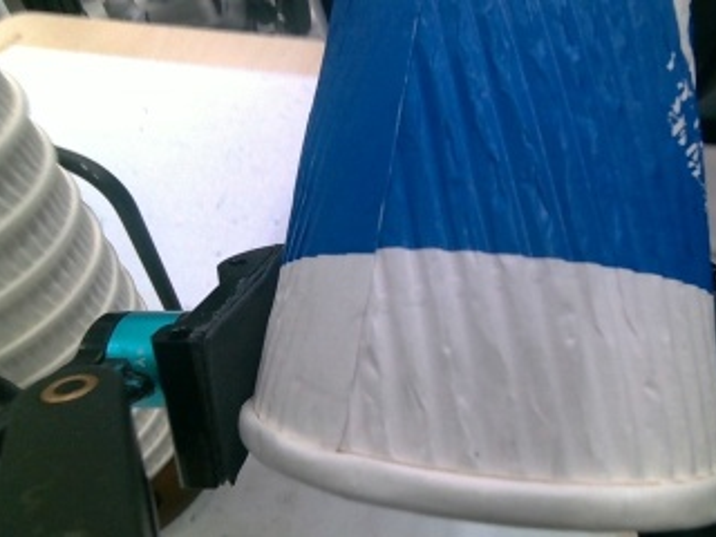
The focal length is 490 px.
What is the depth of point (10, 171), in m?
0.111
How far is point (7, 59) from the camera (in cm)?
45.0
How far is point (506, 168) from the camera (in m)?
0.061
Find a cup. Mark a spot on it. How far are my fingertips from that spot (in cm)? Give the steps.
Where the fingertips would meet: at (457, 300), depth ~ 11.4 cm
Cup: at (502, 224), depth ~ 6.1 cm
Forward = object depth - fingertip depth = 6.1 - 11.4 = -5.3 cm
Right of the fingertips ~ 0.1 cm
Down from the fingertips ~ -1.3 cm
Total distance = sqrt(forward**2 + right**2 + down**2) = sqrt((-5.3)**2 + 0.1**2 + (-1.3)**2) = 5.5 cm
